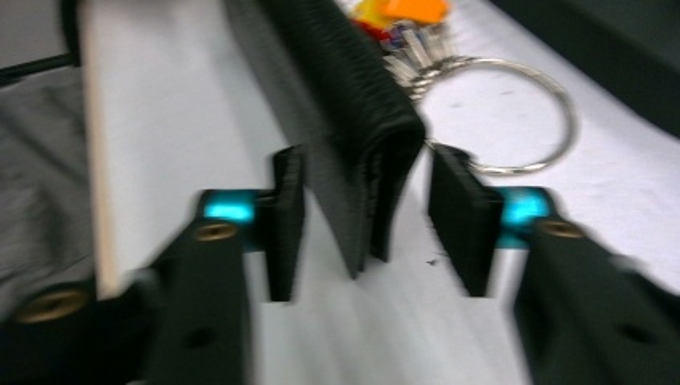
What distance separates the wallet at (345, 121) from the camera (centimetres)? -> 9.0
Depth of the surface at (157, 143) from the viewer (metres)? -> 0.193
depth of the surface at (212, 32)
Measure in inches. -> 9.9
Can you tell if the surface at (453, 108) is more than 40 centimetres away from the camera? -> No.
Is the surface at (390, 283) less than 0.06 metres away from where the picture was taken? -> No.
